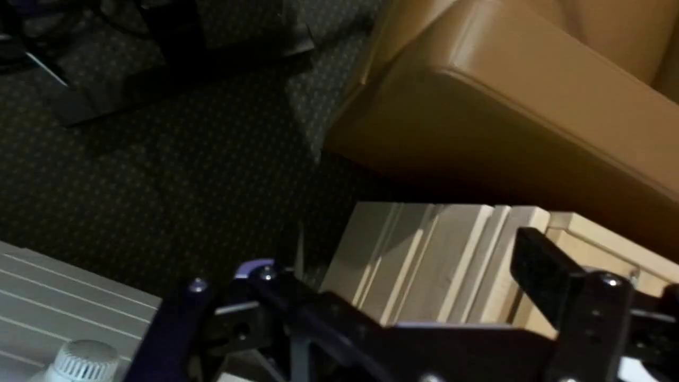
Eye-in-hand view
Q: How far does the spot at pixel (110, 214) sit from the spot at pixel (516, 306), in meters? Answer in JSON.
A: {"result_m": 0.952}
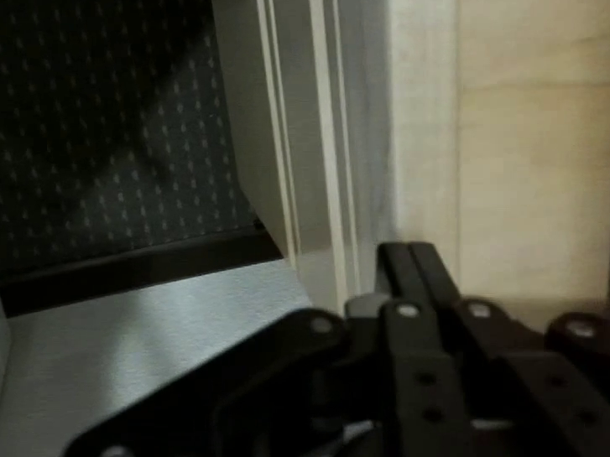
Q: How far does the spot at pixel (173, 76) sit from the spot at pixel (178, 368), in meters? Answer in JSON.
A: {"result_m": 0.399}
